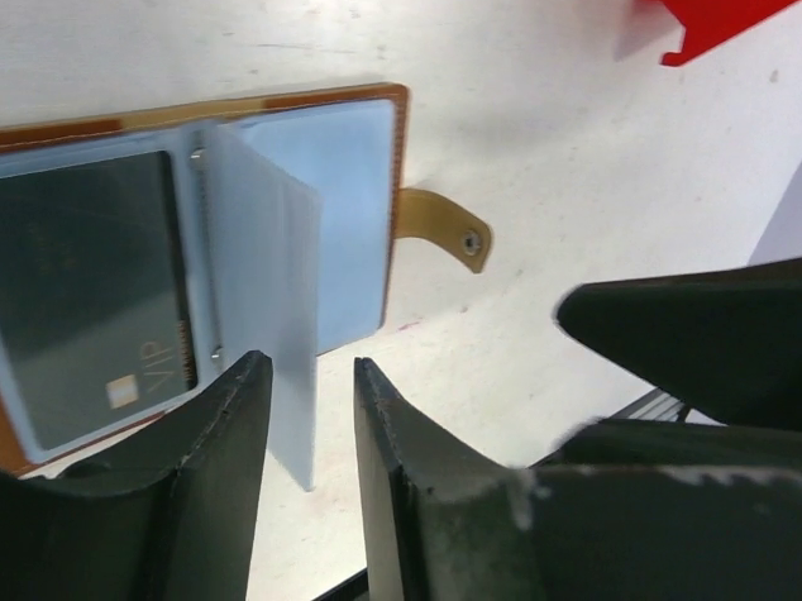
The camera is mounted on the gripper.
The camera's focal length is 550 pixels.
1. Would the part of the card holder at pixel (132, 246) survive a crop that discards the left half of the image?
no
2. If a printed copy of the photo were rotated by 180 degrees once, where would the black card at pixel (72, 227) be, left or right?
right
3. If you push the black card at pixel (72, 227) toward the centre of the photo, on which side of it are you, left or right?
left
